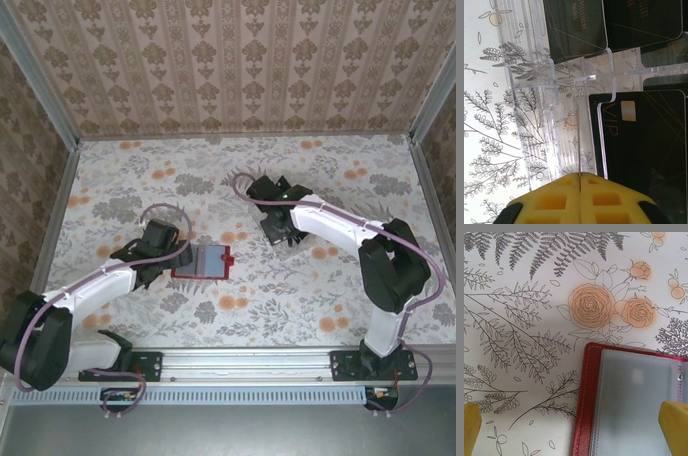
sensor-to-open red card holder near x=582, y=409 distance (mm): 138
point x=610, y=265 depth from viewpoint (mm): 163
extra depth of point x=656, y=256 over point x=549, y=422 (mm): 35
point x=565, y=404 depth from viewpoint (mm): 138
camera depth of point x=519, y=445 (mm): 129
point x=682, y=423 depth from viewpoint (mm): 79
